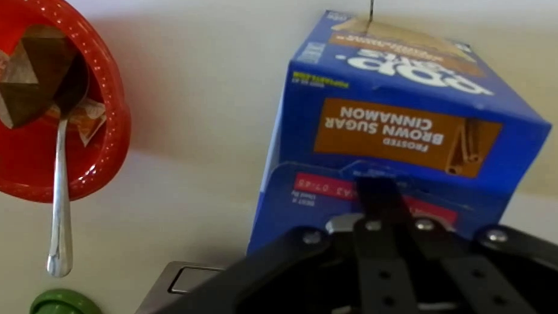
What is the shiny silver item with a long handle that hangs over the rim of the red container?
It is a metal spoon.

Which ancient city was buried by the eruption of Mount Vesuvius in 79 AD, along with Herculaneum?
The city of Pompeii was buried by that eruption.

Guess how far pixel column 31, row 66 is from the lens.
I'd say 28.8 cm.

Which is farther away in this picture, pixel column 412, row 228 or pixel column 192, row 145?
Pixel column 192, row 145, I'd say.

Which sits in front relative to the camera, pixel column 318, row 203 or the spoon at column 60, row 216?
Pixel column 318, row 203 sits closer.

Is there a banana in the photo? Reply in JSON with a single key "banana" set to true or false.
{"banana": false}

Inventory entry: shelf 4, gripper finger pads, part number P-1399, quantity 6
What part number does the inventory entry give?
P-1399

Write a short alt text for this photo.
A robot gripper is held over a light surface with a blue Pop-Tarts box and a red bowl with a spoon in it.

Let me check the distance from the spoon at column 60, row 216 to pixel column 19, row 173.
Estimated: 4.8 cm.

